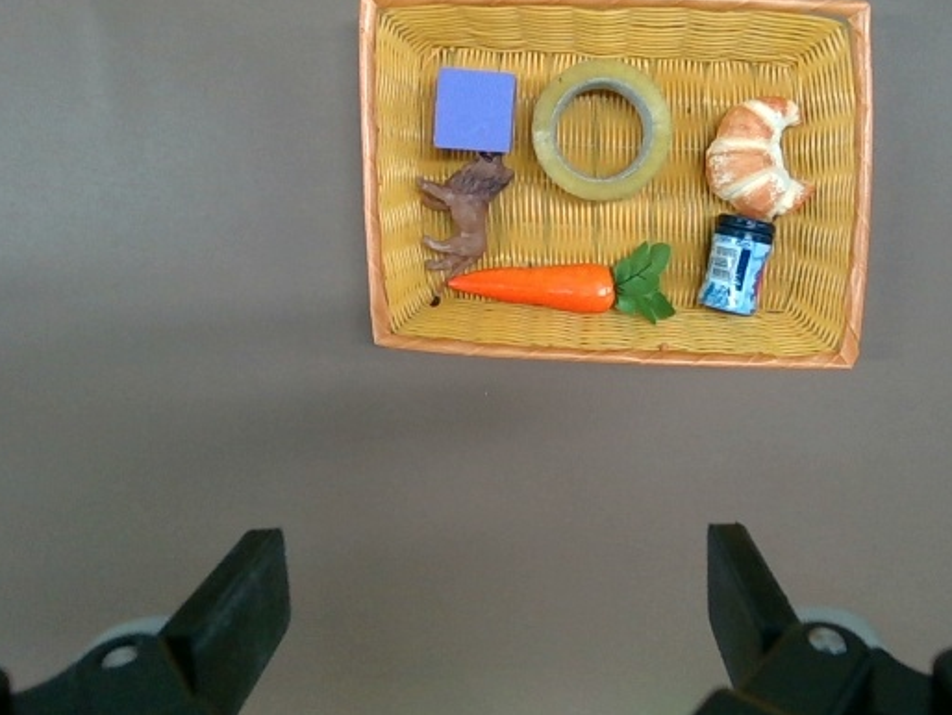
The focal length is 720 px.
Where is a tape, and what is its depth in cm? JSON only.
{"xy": [619, 78], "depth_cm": 56.9}
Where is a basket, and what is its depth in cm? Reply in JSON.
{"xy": [717, 52], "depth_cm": 59.4}
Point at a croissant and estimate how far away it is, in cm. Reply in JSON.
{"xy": [751, 180], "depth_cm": 57.1}
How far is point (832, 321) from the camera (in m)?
0.584
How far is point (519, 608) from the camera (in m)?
0.668
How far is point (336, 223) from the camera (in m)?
0.638
